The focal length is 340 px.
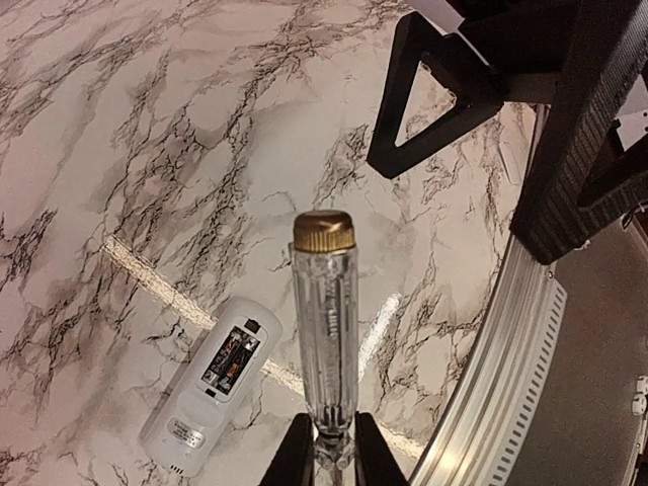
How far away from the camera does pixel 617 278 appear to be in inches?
17.86

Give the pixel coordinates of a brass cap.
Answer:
[325,233]

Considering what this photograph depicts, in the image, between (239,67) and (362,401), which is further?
(239,67)

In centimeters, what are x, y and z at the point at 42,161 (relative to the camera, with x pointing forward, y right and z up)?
(22.1, -25.4, 7.8)

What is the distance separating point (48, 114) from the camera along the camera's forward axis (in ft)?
0.755

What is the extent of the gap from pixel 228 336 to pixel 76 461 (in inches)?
6.49

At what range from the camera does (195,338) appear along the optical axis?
0.771 feet

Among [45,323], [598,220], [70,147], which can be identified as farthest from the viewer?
[70,147]

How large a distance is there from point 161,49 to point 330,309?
353 millimetres

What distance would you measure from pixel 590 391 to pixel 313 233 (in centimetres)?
51.9

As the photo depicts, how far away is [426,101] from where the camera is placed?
0.385m

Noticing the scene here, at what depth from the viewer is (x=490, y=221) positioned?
1.201ft

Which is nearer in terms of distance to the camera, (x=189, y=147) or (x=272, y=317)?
(x=272, y=317)

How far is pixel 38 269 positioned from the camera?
20.2cm

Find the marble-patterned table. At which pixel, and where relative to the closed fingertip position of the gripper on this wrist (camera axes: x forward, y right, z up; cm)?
[152, 152], offset (16.6, -15.4, 13.7)

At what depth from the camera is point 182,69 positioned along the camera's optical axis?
0.288 m

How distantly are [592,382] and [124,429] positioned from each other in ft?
1.848

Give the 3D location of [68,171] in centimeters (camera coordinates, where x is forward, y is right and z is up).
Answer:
(22.8, -22.4, 6.7)

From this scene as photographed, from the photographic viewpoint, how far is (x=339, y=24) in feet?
1.239
